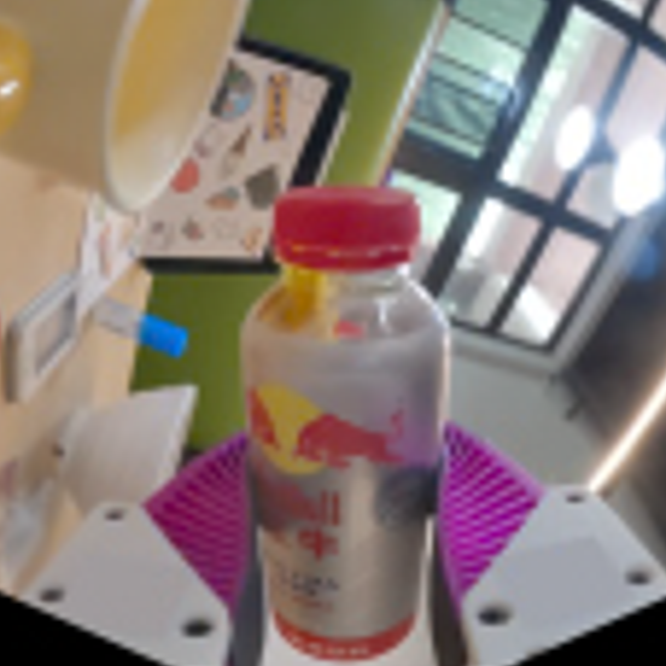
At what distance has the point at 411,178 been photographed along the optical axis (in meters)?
2.941

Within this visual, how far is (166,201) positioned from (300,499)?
0.411 metres

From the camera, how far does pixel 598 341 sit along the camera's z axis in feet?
10.088

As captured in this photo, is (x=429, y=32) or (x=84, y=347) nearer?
(x=84, y=347)

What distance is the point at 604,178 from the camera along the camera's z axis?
280.0 centimetres

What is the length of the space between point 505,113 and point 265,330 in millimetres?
3036

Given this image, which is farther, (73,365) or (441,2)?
(441,2)

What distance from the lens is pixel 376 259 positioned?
0.097m

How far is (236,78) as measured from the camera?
426 mm

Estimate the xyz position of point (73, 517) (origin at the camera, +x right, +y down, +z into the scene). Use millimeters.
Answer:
(-291, 226, 501)

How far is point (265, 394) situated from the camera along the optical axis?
0.104 m

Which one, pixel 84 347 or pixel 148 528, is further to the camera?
pixel 84 347

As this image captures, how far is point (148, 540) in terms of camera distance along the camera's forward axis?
0.090 m

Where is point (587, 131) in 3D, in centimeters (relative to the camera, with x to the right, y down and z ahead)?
(117.2, -87.0, 199.1)

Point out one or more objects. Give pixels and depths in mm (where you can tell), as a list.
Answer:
- large white cup (108, 20): 73 mm
- small clear bottle (347, 441)

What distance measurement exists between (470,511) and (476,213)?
312.4 cm

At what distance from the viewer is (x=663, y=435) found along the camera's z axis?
2320 millimetres

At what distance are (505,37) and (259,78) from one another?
8.667 ft
